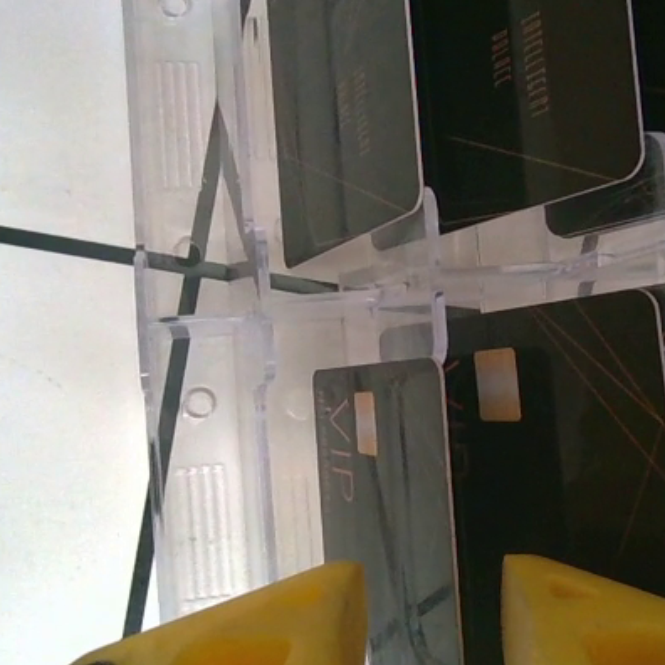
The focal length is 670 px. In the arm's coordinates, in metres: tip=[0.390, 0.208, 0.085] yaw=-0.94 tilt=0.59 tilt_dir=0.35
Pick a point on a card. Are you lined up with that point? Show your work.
Card: pixel (405, 513)
Going straight down, the gripper lands at: (414, 570)
Error right in the image ≈ -0.001 m
Error up in the image ≈ 0.009 m
Image right, in the arm's axes = (cos(yaw), sin(yaw)) = (cos(-0.94), sin(-0.94)) = (0.590, -0.808)
Image up, in the arm's axes = (-sin(yaw), cos(yaw)) = (0.808, 0.590)
Move = error right · image right + error up · image up = -0.001 · (0.590, -0.808) + 0.009 · (0.808, 0.590) = (0.007, 0.006) m
Goal = tip + move = (0.390, 0.208) + (0.007, 0.006) = (0.397, 0.214) m
Distance to move = √(0.007² + 0.006²) = 0.009 m
Lined up (within 0.02 m)? 0.009 < 0.02, so yes
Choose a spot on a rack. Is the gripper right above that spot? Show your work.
Rack: pixel (202, 445)
Going straight down, the gripper lands at: (414, 570)
Error right in the image ≈ -0.041 m
Error up in the image ≈ 0.019 m
Image right, in the arm's axes = (cos(yaw), sin(yaw)) = (cos(-0.94), sin(-0.94)) = (0.590, -0.808)
Image up, in the arm's axes = (-sin(yaw), cos(yaw)) = (0.808, 0.590)
Move = error right · image right + error up · image up = -0.041 · (0.590, -0.808) + 0.019 · (0.808, 0.590) = (-0.009, 0.044) m
Goal = tip + move = (0.390, 0.208) + (-0.009, 0.044) = (0.381, 0.252) m
Distance to move = √((-0.009)² + 0.044²) = 0.045 m
Lined up (within 0.02 m)? 0.045 ≥ 0.02, so no
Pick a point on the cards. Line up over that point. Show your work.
Cards: pixel (519, 76)
Going straight down, the gripper lands at: (414, 570)
Error right in the image ≈ 0.013 m
Error up in the image ≈ 0.072 m
Image right, in the arm's axes = (cos(yaw), sin(yaw)) = (cos(-0.94), sin(-0.94)) = (0.590, -0.808)
Image up, in the arm's axes = (-sin(yaw), cos(yaw)) = (0.808, 0.590)
Move = error right · image right + error up · image up = 0.013 · (0.590, -0.808) + 0.072 · (0.808, 0.590) = (0.066, 0.032) m
Goal = tip + move = (0.390, 0.208) + (0.066, 0.032) = (0.456, 0.240) m
Distance to move = √(0.066² + 0.032²) = 0.073 m
Lined up before moving (within 0.02 m)? 0.073 ≥ 0.02, so no
